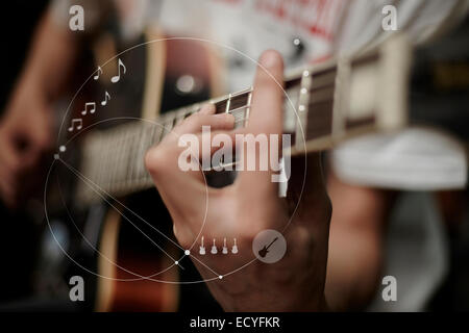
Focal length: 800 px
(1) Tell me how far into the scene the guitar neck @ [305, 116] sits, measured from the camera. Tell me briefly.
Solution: Seen from the camera, the guitar neck @ [305, 116] lies at a depth of 79.4 centimetres.
